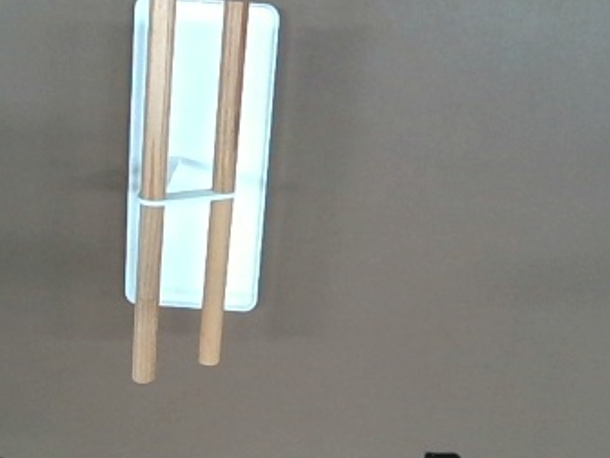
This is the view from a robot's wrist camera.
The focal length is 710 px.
The estimated distance from the spot at x=240, y=253 to the rack at x=195, y=175 is seven centimetres.
The vector from the spot at x=463, y=255 to the spot at x=489, y=173 has a length of seven centimetres.
The rack at x=195, y=175 is at a depth of fifty-three centimetres.
The spot at x=236, y=457 lies at roughly sixty-two centimetres from the camera.
The distance from the camera to the spot at x=427, y=435 comes out to sixty-two centimetres.
The real-world distance between the spot at x=236, y=457 and the spot at x=275, y=168 is approximately twenty-six centimetres.
Along the camera's viewing axis, the spot at x=489, y=173 is fifty-six centimetres out.
Looking through the camera, the spot at x=275, y=168 is about fifty-five centimetres away.
